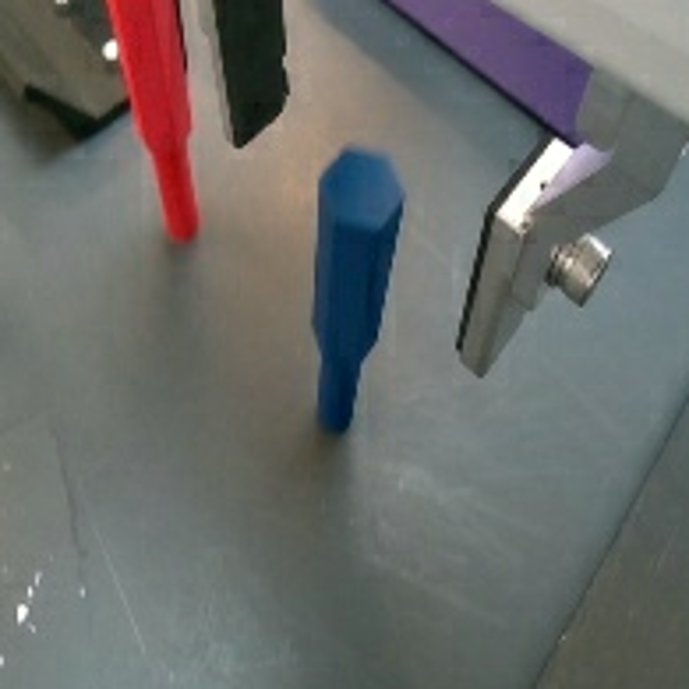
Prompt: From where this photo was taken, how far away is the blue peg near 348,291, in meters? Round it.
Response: 0.16

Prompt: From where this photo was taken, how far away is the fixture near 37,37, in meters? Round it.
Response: 0.30

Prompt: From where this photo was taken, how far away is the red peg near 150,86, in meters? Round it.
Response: 0.20

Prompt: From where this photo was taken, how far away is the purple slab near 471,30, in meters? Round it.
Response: 0.31

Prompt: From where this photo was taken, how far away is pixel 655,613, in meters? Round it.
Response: 0.18

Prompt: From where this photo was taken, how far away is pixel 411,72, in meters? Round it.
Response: 0.32

